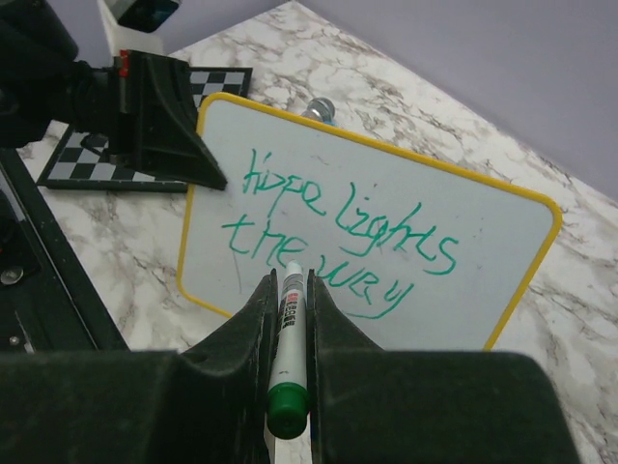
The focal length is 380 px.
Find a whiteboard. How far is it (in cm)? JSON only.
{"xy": [426, 246], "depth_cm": 30.1}
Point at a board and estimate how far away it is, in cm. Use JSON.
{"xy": [73, 168], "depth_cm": 62.8}
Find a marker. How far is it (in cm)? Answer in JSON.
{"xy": [288, 395], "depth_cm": 8.4}
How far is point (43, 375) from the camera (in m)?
0.033
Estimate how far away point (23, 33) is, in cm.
29.2
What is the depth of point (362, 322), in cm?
33.7
